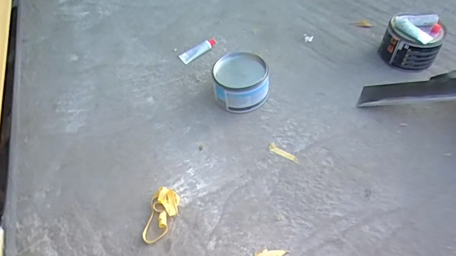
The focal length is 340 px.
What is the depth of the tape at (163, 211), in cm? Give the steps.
Endpoints: (166, 187), (150, 244)
Physical size: about 12.9 cm
Size in pixels = sqrt((166 - 150)^2 + (244 - 187)^2) = 59 px
Distance from the camera = focal length * physical size / size in pixels = 340 * 12.9 / 59 = 74.3 cm
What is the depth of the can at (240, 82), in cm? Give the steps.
Endpoints: (240, 51), (240, 113)
Physical size: about 16.8 cm
Size in pixels = 113 - 51 = 62 px
Distance from the camera = focal length * physical size / size in pixels = 340 * 16.8 / 62 = 92.1 cm
